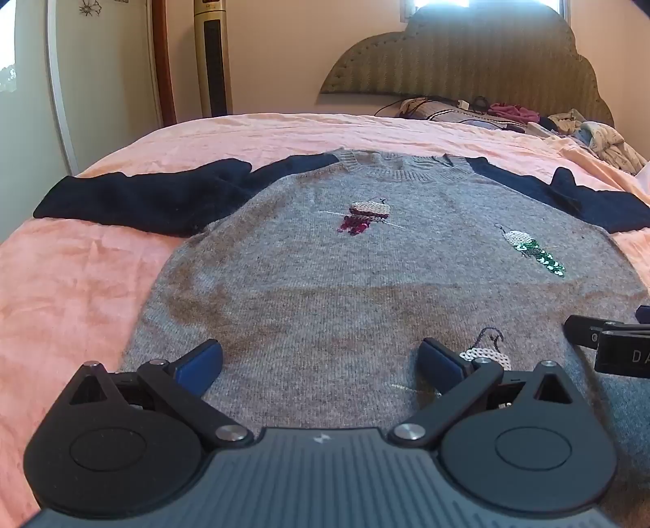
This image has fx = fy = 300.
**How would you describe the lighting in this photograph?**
The scene is lit well enough to see clearly, with bright light at the window behind the bed.

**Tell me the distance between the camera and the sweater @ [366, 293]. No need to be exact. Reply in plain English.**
Roughly 7 in.

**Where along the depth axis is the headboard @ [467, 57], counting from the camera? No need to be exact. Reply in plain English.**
Looks like 42 in.

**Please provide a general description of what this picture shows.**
A grey sweater with dark sleeves and sequined decorations is spread out on a bed with a pink cover, with a black and blue gripper in the foreground.

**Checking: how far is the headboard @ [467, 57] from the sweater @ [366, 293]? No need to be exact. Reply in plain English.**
Somewhere around 60 in.

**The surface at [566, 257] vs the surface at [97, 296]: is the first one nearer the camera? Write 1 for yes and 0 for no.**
0

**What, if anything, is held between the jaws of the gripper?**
Nothing is visibly held.

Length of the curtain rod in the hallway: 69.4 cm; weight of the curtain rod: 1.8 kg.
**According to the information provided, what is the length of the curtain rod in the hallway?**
The curtain rod in the hallway is 69.4 cm long.

